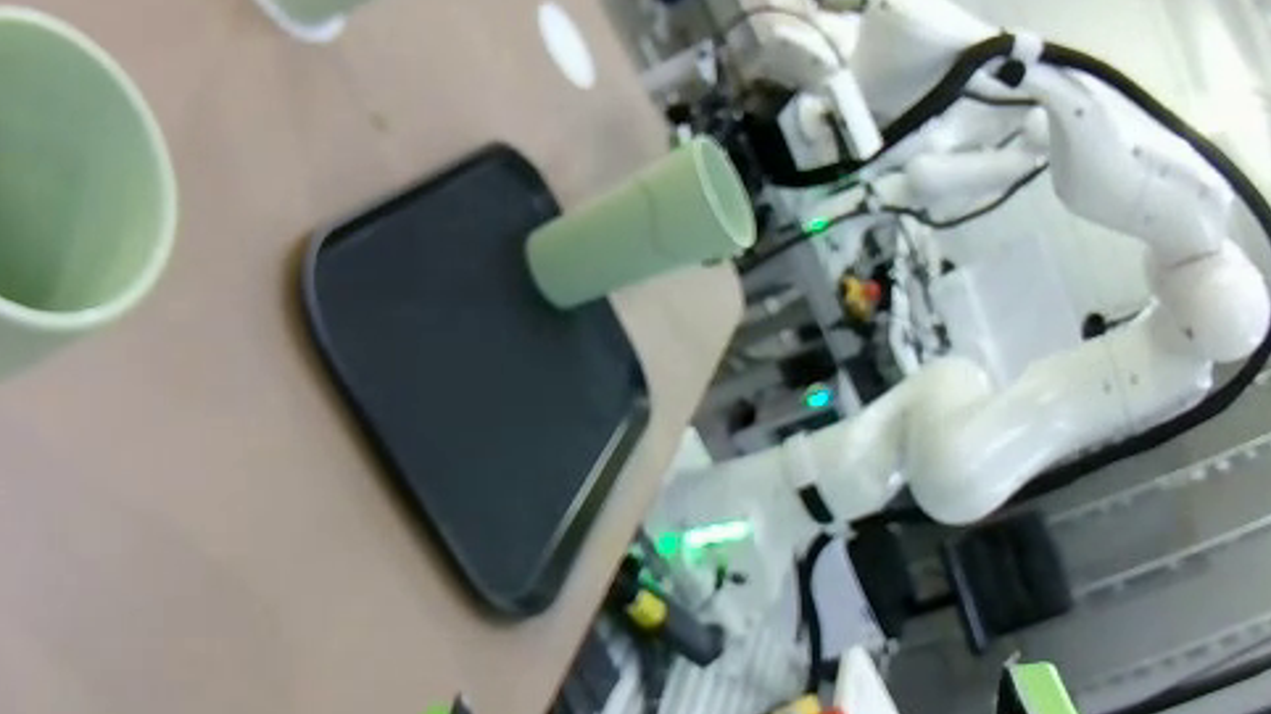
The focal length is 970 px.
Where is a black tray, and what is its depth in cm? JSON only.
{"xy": [497, 401], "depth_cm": 63.0}
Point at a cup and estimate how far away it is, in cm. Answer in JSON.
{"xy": [3, 222], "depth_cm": 24.3}
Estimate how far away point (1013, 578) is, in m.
3.788
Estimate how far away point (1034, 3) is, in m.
4.278
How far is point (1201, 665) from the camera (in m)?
3.060
